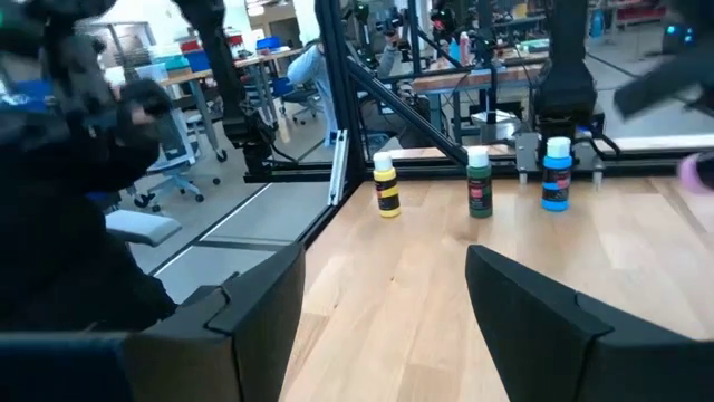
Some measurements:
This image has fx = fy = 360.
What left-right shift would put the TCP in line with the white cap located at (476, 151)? Right 6.2 inches.
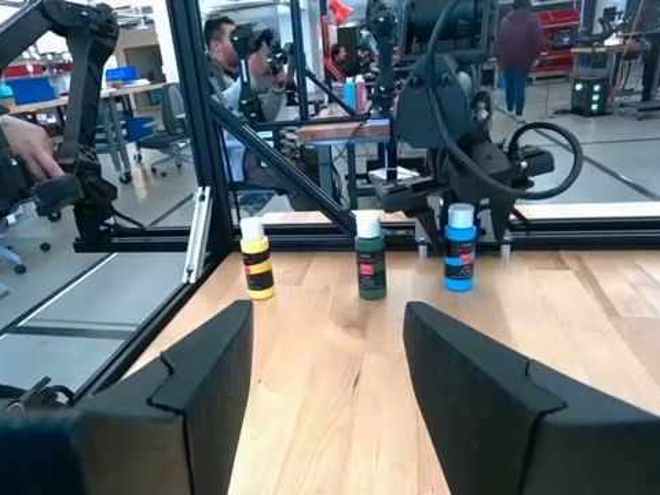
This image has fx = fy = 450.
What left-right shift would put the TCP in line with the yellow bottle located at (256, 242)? Left 2.1 inches.
